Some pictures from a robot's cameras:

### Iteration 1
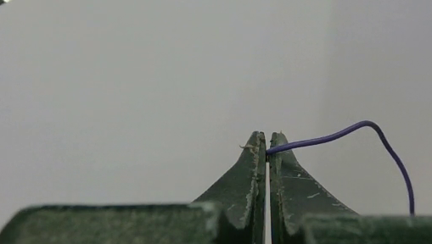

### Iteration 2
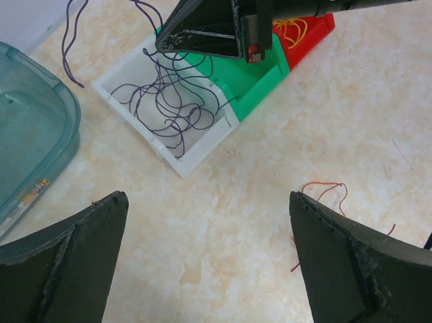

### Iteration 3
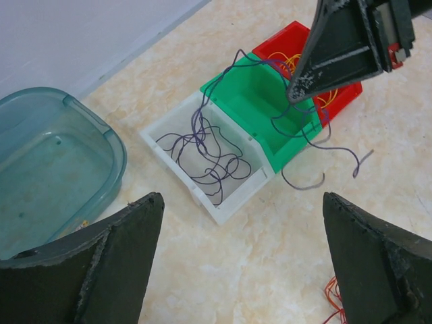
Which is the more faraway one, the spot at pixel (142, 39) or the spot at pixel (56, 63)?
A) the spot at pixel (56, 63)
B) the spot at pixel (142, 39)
B
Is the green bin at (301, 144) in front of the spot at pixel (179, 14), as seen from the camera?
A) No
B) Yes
B
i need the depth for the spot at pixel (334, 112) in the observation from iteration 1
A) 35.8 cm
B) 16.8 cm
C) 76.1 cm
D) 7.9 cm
C
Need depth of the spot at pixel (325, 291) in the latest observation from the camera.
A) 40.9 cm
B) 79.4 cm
A
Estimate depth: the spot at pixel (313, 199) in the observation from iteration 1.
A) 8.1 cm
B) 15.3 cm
A
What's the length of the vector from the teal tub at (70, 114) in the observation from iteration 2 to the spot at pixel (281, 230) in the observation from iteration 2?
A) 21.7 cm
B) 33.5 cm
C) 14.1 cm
B
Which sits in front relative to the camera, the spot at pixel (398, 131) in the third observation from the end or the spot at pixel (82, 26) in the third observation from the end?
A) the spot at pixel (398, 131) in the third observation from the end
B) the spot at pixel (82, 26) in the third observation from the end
B
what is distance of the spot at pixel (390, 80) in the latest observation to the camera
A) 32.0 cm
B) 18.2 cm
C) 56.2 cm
C
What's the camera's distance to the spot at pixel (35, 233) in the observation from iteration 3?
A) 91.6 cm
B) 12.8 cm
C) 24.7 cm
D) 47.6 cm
D
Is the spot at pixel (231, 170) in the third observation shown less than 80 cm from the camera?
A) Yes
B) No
A
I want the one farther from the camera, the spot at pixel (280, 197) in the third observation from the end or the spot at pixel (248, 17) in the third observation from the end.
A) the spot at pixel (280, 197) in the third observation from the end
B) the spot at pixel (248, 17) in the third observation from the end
B
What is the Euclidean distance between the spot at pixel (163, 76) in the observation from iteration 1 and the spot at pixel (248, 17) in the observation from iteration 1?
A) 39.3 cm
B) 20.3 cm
B
